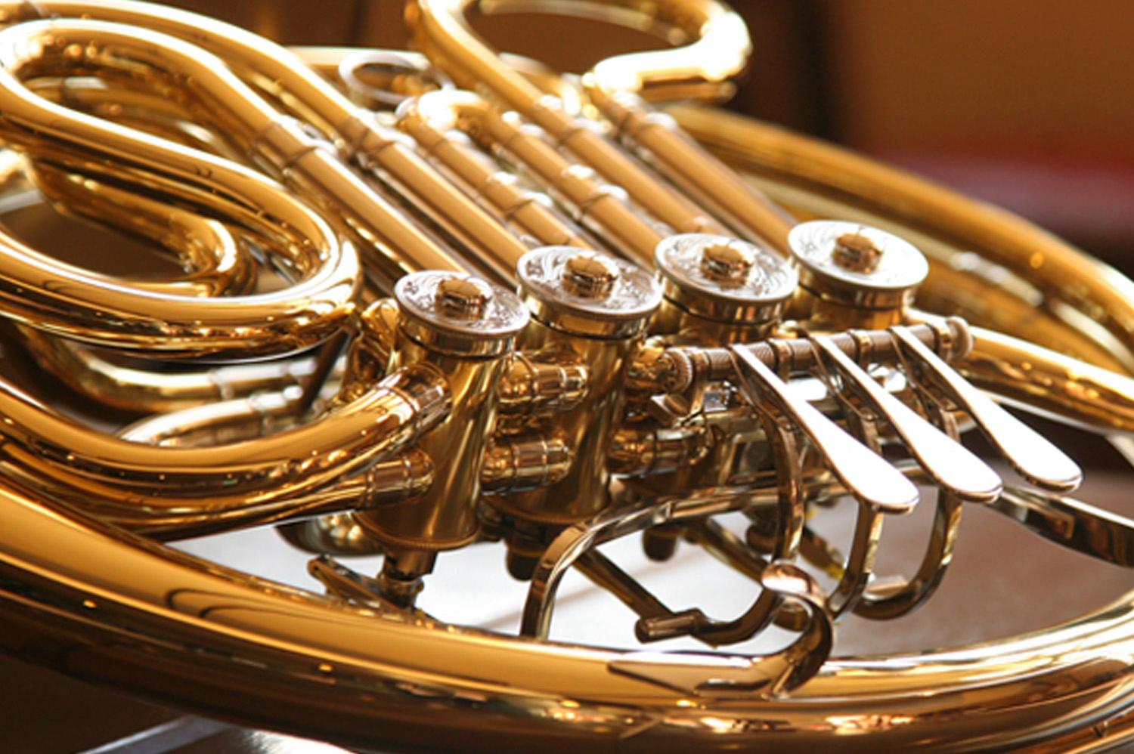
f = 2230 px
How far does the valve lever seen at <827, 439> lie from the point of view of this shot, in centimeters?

approx. 57.9 centimeters

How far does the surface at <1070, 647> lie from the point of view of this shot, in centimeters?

approx. 59.9 centimeters

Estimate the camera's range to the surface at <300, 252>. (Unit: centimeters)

approx. 65.3 centimeters

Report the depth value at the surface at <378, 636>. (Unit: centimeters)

approx. 55.0 centimeters

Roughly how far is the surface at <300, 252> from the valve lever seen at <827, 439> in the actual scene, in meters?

approx. 0.171 meters

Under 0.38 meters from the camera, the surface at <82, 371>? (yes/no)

no

